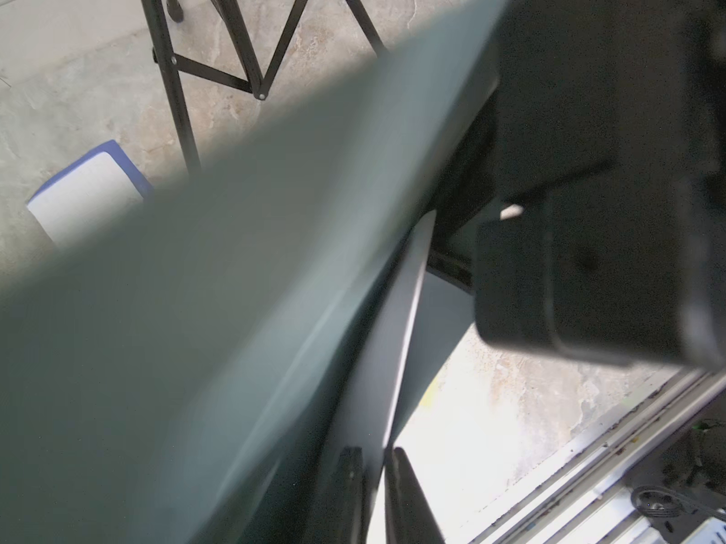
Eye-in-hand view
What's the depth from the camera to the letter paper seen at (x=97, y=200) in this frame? Depth: 14in.
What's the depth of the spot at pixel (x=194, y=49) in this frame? Depth: 16in.
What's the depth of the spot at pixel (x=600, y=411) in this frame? Depth: 13in.
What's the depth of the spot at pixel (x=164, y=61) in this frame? Depth: 10in.
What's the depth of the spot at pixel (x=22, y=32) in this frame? Depth: 16in.
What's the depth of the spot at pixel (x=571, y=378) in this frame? Depth: 13in.
